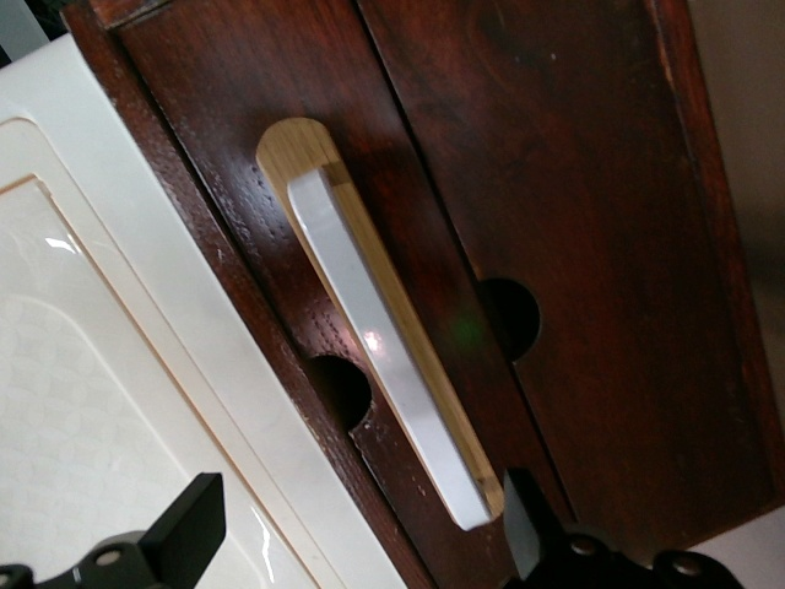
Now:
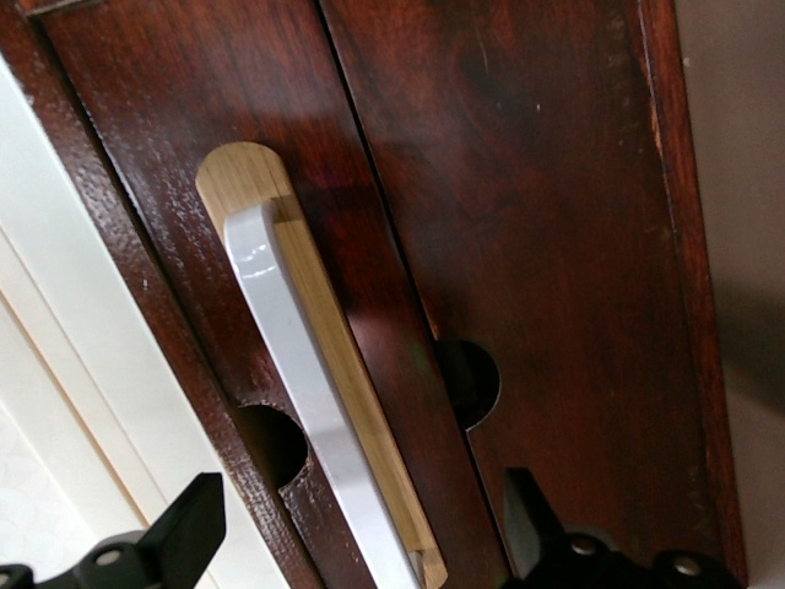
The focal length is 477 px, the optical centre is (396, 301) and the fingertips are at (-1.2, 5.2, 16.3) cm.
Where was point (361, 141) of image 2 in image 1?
[396, 106]
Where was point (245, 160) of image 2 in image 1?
[297, 133]
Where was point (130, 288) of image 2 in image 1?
[207, 259]
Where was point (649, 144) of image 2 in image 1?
[660, 78]
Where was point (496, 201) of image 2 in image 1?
[521, 148]
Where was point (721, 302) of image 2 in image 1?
[744, 223]
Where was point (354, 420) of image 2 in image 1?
[412, 362]
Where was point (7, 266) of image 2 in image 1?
[106, 250]
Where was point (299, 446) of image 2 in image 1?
[364, 390]
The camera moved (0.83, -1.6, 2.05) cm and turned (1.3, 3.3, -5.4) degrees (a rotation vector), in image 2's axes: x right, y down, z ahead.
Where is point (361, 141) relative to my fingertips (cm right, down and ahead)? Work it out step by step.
Same point in image 1: (396, 106)
Lens distortion: small
Corrected for the turn = (396, 106) rotated by (-1.3, -3.3, 5.4) degrees = (386, 118)
Parallax in x = 386 − 361 = 25 px
Pixels from centre = 386 − 396 = -10 px
Depth = (focal length × move right − pixels from centre × move ahead) ÷ parallax = (477 × 0.83 − (-10) × 2.05) ÷ 25 = (395.91 − (-20.5)) ÷ 25 = 416.41 ÷ 25 = 16.7 cm
Right of the camera = (x − centre x) × depth ÷ focal length = (361 − 396) × 16.7 ÷ 477 = -1.2 cm
Down from the camera = (y − centre y) × depth ÷ focal length = (141 − 301) × 16.7 ÷ 477 = -5.6 cm
From the fingertips = (right, down, depth) − fingertips = (-1.2, -5.6, 16.7) − (-1.2, 5.2, 16.3) = (0.0, -10.8, 0.4) cm
Would closing now pinch that exact spot? no
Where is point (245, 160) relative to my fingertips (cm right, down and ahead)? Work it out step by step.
Same point in image 1: (297, 133)
Lens distortion: small
Corrected for the turn = (297, 133) rotated by (-1.3, -3.3, 5.4) degrees = (285, 133)
Parallax in x = 285 − 245 = 40 px
Pixels from centre = 285 − 396 = -111 px
Depth = (focal length × move right − pixels from centre × move ahead) ÷ parallax = (477 × 0.83 − (-111) × 2.05) ÷ 40 = (395.91 − (-227.55)) ÷ 40 = 623.46 ÷ 40 = 15.6 cm
Right of the camera = (x − centre x) × depth ÷ focal length = (245 − 396) × 15.6 ÷ 477 = -4.9 cm
Down from the camera = (y − centre y) × depth ÷ focal length = (160 − 301) × 15.6 ÷ 477 = -4.6 cm
From the fingertips = (right, down, depth) − fingertips = (-4.9, -4.6, 15.6) − (-1.2, 5.2, 16.3) = (-3.7, -9.8, -0.7) cm
Would closing now pinch that exact spot? no
